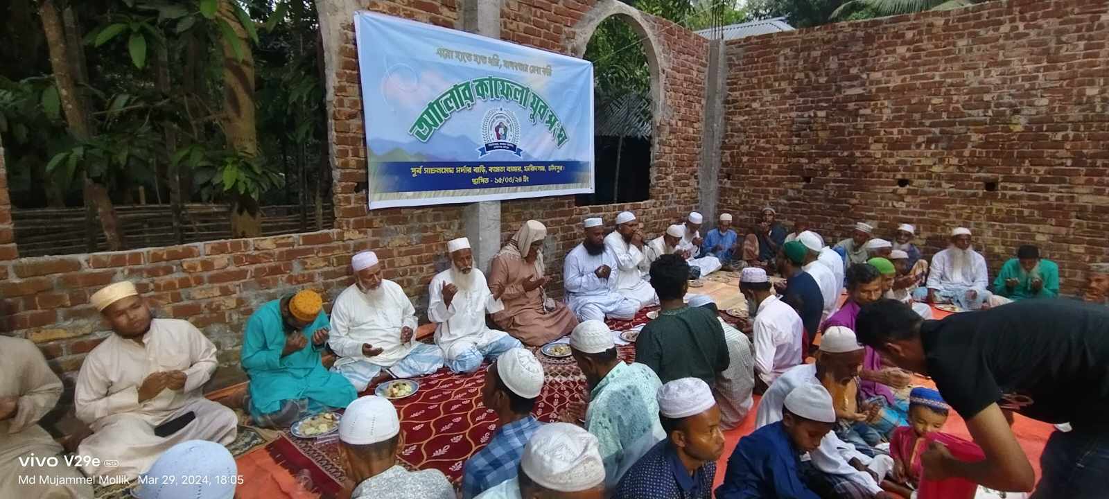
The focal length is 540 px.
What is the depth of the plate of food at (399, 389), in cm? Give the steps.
Edges: (374, 391), (419, 387)
Real size ~ 33.0 cm
Size in pixels = sqrt((419 - 374)**2 + (391 - 387)**2) = 45 px
Depth = focal length * real size / size in pixels = 540 * 33.0 / 45 = 396.0 cm
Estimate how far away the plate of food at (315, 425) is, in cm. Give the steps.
Edges: (290, 431), (340, 418)
Real size ~ 32.4 cm
Size in pixels = sqrt((340 - 290)**2 + (431 - 418)**2) = 52 px
Depth = focal length * real size / size in pixels = 540 * 32.4 / 52 = 336.5 cm
